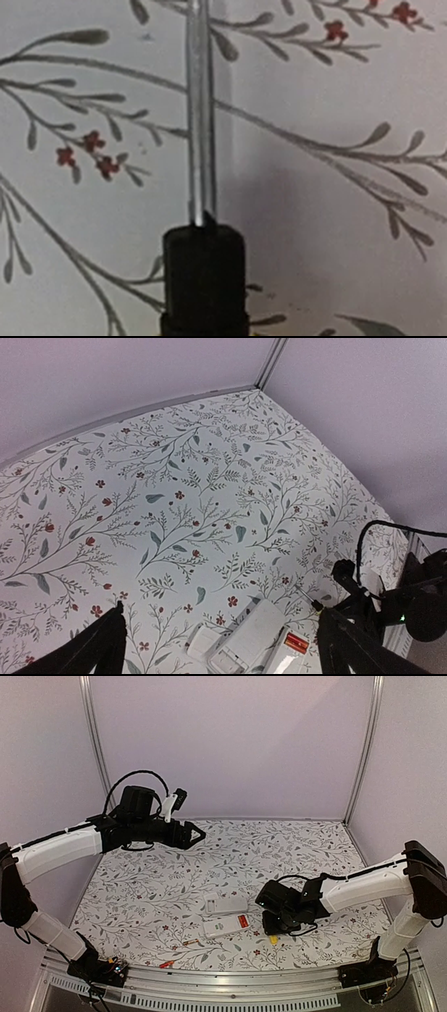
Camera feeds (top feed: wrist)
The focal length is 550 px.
Prompt: Estimate the distance from the camera to point column 218, row 214.
Response: Approx. 9.9 cm.

Prompt: Find the depth of point column 408, row 191.
Response: Approx. 9.5 cm.

Prompt: Tell me which of point column 16, row 233 and point column 242, row 276 sits nearer to the lens.
Response: Point column 242, row 276.

Prompt: For this image, determine the depth of point column 235, row 291.
Response: Approx. 8.1 cm.

Prompt: Estimate the true distance between point column 16, row 233 and point column 242, row 276.
Response: Approx. 4.8 cm.

Prompt: Distance of point column 408, row 191 relative to point column 218, row 214?
Response: Approx. 3.5 cm.

Prompt: From where this photo was taken, how far away is point column 441, row 174?
Response: Approx. 9.4 cm.

